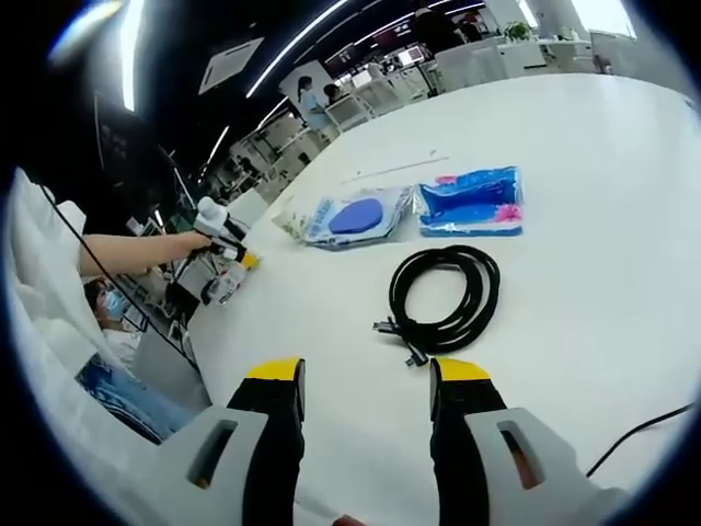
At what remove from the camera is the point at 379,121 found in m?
0.897

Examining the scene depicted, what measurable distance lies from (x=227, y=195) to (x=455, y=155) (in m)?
5.587

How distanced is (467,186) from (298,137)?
186.42 inches

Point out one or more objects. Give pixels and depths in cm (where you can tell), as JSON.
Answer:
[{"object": "blue packet", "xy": [472, 202], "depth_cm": 24.9}, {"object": "coiled black cable", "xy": [443, 297]}, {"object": "thin black cord", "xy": [639, 429]}, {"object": "blue disc", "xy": [351, 216], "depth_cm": 38.9}]

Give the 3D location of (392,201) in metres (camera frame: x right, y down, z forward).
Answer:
(0.048, -0.086, 0.347)

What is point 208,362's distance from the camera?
1.243ft

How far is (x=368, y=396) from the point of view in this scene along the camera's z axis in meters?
0.181

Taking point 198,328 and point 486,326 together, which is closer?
point 486,326

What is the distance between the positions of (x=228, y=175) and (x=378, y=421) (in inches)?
228.38

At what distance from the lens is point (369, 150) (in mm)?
642

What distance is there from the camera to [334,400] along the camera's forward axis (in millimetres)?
194

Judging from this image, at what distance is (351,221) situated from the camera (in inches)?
14.83

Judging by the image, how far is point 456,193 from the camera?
0.255 metres

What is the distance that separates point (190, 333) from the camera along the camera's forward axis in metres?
0.561

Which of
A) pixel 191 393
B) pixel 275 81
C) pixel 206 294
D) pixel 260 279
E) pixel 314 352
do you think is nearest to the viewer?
pixel 314 352

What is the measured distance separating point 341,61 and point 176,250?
145.98 inches

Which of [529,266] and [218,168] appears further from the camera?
[218,168]

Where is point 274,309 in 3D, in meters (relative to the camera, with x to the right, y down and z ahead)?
(-0.145, 0.088, 0.360)
